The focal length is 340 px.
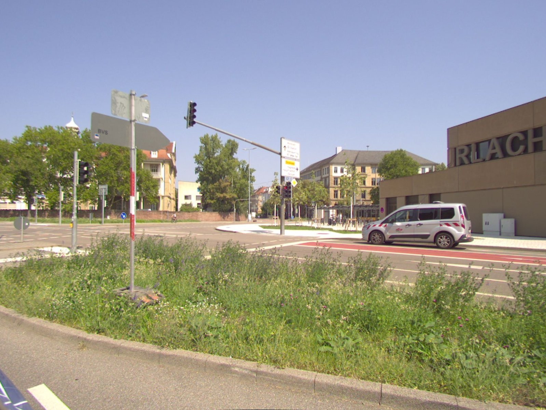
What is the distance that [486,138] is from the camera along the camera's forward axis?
22503 mm

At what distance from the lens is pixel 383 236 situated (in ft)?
48.7

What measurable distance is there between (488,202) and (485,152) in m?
5.53

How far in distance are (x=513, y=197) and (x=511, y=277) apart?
1570 centimetres

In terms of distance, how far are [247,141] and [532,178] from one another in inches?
634

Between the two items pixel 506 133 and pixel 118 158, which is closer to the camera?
pixel 506 133

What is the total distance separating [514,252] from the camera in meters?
12.6

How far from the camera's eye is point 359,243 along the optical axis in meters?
15.7

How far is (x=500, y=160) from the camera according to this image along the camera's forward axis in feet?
70.5

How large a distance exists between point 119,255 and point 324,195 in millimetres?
27281

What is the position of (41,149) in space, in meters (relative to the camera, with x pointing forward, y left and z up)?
(69.24, 48.05, 11.27)

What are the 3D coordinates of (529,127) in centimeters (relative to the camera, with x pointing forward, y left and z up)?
(1979, -1455, 425)

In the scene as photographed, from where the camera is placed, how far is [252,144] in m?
19.7

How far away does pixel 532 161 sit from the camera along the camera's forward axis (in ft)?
64.4

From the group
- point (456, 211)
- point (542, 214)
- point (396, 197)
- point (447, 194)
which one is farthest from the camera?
point (396, 197)

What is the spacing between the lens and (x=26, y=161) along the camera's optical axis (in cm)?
5356

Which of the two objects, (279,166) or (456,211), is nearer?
(456,211)

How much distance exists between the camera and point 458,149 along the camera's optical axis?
81.1ft

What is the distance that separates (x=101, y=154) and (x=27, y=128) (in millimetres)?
14777

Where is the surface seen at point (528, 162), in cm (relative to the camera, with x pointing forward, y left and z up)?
(1976, -1449, 237)

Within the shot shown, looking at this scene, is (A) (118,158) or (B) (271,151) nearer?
(B) (271,151)

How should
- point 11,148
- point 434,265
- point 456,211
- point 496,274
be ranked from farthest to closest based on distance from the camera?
point 11,148 → point 456,211 → point 434,265 → point 496,274

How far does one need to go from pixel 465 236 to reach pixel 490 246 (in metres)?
2.37
